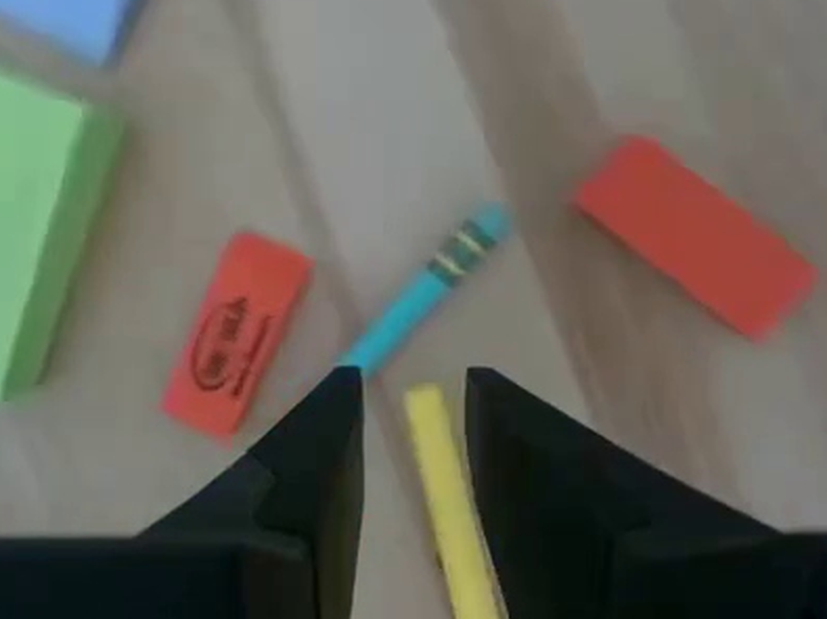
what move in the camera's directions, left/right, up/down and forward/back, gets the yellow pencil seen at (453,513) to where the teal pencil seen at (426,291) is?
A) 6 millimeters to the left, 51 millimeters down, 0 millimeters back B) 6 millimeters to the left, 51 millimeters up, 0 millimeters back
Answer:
B)
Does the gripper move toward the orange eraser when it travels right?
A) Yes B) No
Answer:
B)
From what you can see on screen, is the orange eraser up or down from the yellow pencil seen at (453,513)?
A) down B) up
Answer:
B)
